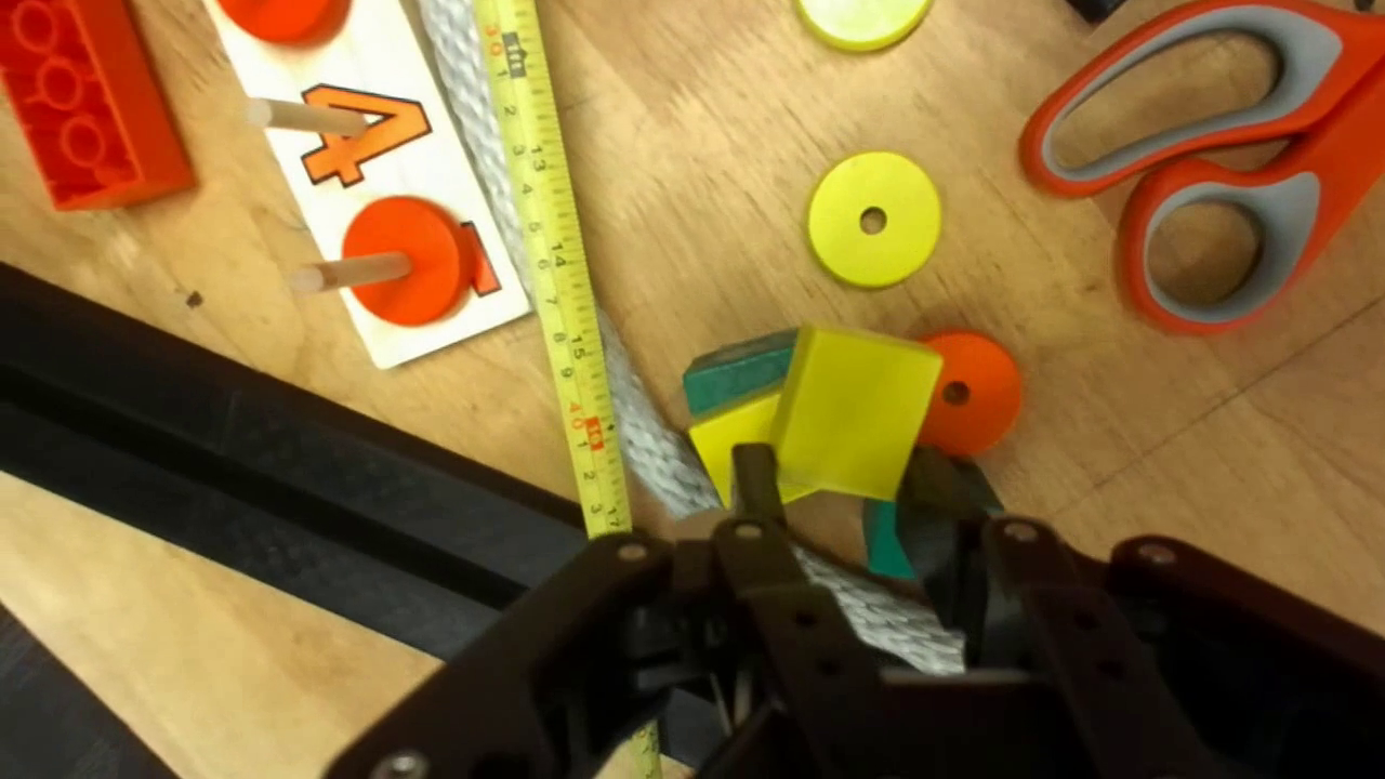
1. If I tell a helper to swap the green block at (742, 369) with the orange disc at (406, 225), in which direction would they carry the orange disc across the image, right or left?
right
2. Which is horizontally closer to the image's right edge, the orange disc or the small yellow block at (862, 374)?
the small yellow block
